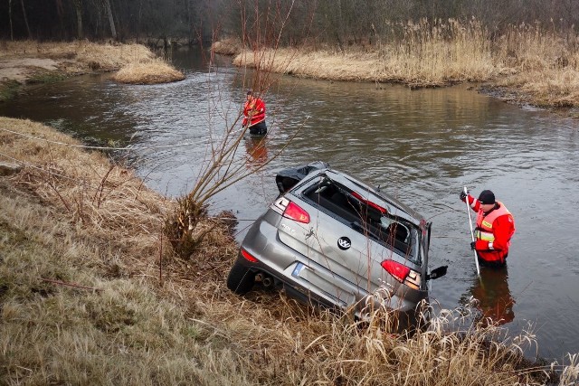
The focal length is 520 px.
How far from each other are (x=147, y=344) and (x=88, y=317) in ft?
1.66

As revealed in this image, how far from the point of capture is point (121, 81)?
2852 centimetres

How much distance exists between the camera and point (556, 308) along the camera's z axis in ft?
20.4

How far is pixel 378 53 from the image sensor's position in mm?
27531

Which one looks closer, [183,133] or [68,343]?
[68,343]

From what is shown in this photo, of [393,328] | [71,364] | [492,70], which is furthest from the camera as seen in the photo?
[492,70]

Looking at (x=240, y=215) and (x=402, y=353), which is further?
(x=240, y=215)

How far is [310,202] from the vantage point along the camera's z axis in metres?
4.98

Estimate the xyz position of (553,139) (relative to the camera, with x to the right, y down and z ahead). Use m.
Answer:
(7.05, -1.43, 13.92)

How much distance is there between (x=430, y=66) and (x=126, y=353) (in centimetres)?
2269

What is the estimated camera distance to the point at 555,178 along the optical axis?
1088 centimetres

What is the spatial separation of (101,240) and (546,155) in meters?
10.7

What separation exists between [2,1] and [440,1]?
118 feet

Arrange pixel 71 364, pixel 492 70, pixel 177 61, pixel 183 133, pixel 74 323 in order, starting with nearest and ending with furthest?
pixel 71 364 < pixel 74 323 < pixel 183 133 < pixel 492 70 < pixel 177 61

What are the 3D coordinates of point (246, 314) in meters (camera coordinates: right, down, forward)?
(-0.42, 1.17, 5.05)

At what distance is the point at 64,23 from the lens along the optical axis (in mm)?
47281

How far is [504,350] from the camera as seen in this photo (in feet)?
15.0

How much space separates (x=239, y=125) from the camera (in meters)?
16.5

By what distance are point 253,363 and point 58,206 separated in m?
4.15

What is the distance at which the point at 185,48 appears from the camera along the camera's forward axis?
59.8 meters

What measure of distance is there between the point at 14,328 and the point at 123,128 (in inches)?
554

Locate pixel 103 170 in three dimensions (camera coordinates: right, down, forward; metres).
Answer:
(-3.36, -0.41, 9.42)

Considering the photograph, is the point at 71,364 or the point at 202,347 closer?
the point at 71,364
